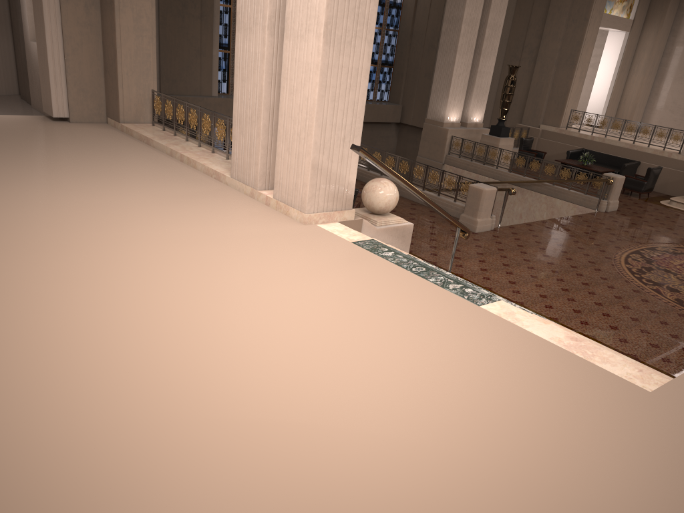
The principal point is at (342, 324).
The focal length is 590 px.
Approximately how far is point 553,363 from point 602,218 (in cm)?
1013

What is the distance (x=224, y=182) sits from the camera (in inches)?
317

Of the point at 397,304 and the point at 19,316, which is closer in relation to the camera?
the point at 19,316

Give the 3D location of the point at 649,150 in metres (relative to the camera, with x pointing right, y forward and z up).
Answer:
(8.91, 17.06, 5.03)

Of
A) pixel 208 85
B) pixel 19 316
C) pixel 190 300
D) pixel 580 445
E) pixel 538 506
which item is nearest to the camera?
pixel 538 506

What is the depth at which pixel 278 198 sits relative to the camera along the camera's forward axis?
23.4 feet

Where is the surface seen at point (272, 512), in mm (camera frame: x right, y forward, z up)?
(-320, 2725, -873)

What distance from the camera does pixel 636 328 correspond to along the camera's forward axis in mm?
7694

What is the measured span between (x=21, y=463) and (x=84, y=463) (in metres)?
0.28

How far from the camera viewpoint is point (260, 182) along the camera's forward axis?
742cm

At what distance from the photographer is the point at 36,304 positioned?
4.28 m

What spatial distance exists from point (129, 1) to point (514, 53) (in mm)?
14357

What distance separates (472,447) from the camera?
11.0 ft

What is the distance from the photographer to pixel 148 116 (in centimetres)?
1085

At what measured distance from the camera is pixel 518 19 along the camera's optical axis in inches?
774

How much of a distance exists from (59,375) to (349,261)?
3.09 meters

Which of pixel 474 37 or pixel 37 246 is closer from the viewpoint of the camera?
pixel 37 246

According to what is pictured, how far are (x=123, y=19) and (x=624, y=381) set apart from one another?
32.1 feet

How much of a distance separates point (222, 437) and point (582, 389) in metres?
2.51

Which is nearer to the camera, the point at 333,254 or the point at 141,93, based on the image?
the point at 333,254

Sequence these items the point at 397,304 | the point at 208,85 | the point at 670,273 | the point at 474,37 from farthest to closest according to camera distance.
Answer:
the point at 208,85 → the point at 474,37 → the point at 670,273 → the point at 397,304

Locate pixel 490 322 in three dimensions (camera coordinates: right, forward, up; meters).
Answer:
(1.25, 4.95, 0.01)

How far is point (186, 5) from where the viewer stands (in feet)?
57.4
